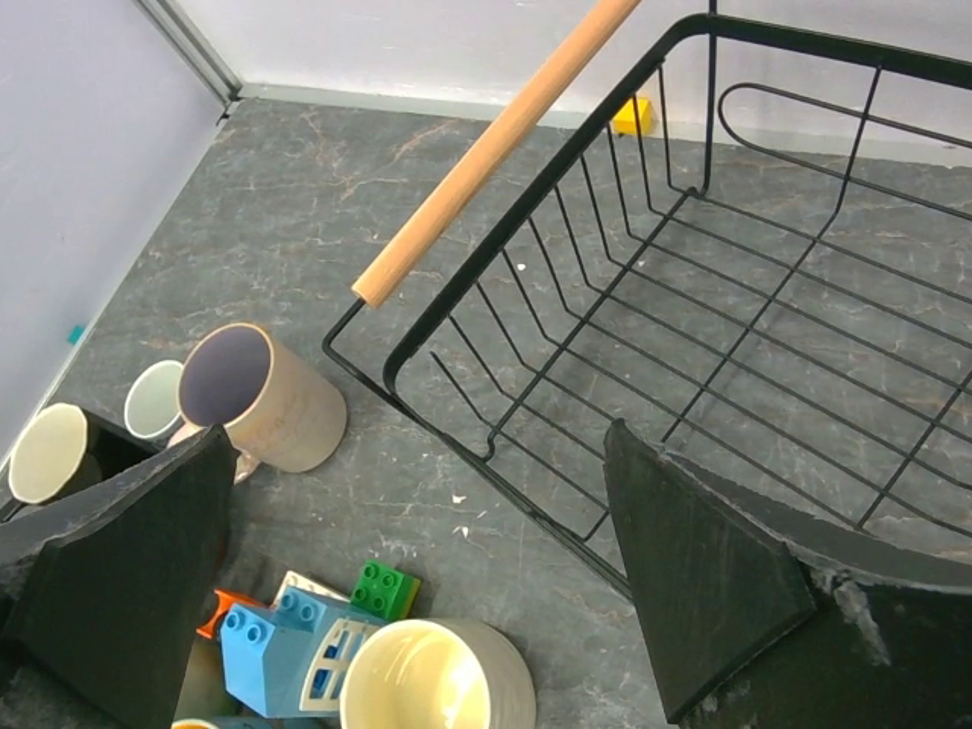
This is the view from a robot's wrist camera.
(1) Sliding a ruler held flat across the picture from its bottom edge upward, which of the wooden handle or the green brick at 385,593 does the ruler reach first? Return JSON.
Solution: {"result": "the green brick"}
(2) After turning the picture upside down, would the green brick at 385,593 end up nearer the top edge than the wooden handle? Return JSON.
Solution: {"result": "yes"}
